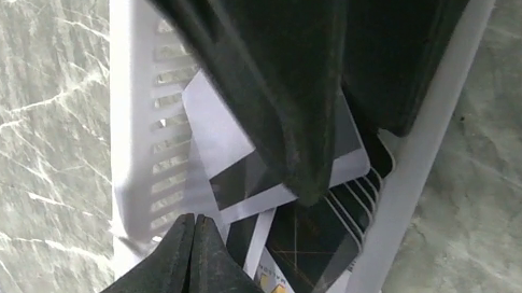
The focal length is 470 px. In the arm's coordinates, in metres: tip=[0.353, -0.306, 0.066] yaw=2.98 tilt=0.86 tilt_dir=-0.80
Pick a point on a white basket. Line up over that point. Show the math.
White basket: at (150, 128)
Spot straight below the gripper: (233, 206)
Gap right in the picture ≈ -0.042 m
Gap up in the picture ≈ 0.019 m
Picture right, in the arm's axes = (cos(yaw), sin(yaw)) = (cos(2.98), sin(2.98)) = (-0.987, 0.161)
Picture up, in the arm's axes = (-sin(yaw), cos(yaw)) = (-0.161, -0.987)
Move = gap right × picture right + gap up × picture up = -0.042 × (-0.987, 0.161) + 0.019 × (-0.161, -0.987) = (0.038, -0.026) m
Target = tip + move = (0.353, -0.306) + (0.038, -0.026) = (0.391, -0.332) m
Length of the move = √(0.038² + (-0.026)²) = 0.046 m
Lined up before moving (within 0.02 m)? 0.046 ≥ 0.02, so no
